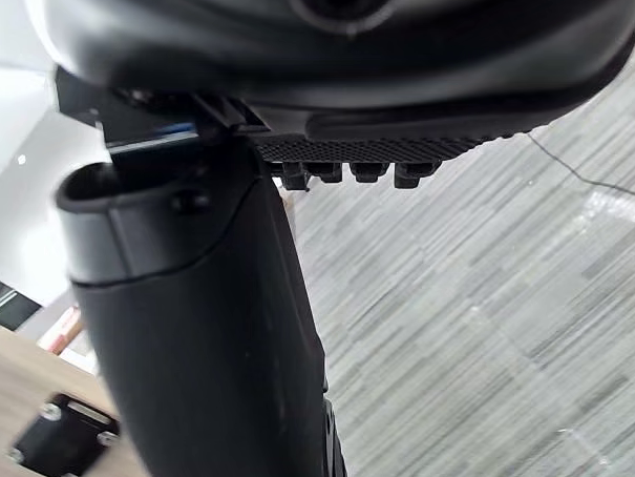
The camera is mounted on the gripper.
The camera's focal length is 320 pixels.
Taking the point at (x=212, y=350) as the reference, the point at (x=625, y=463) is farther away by 465 mm.
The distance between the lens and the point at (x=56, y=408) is 150 mm.
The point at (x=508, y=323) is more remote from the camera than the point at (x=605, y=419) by 273 mm.
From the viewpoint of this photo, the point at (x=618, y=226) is 789 mm away.
